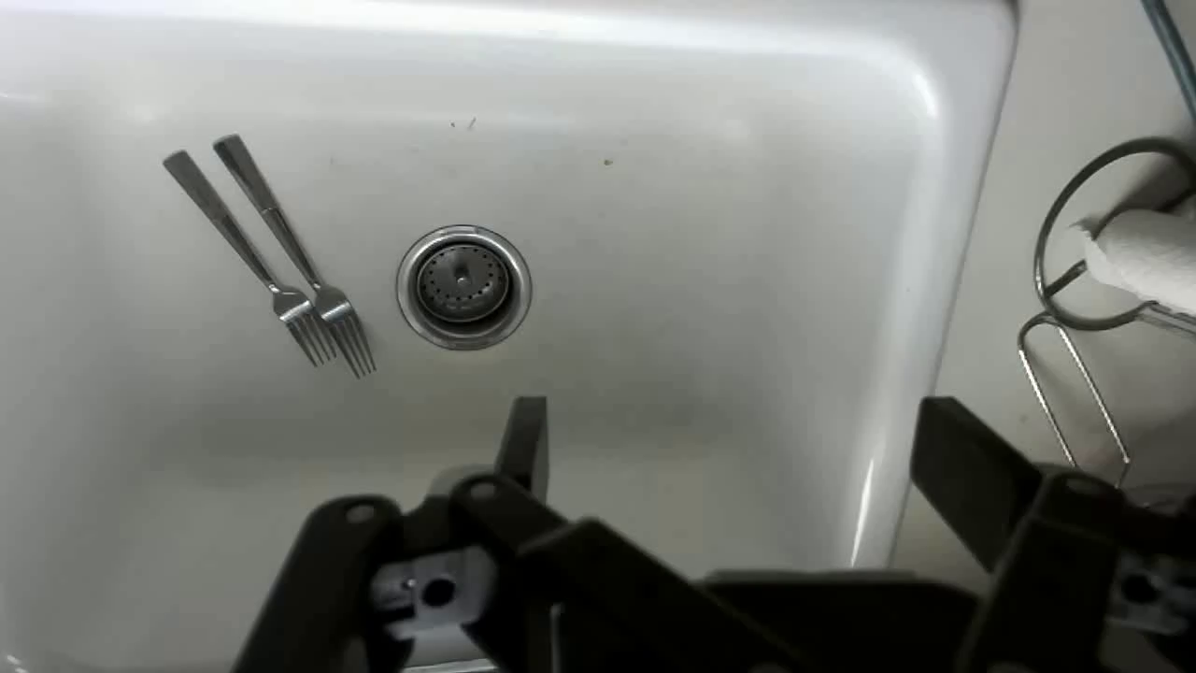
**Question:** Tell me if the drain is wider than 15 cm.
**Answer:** nope

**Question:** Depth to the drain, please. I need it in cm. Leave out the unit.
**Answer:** 59.5

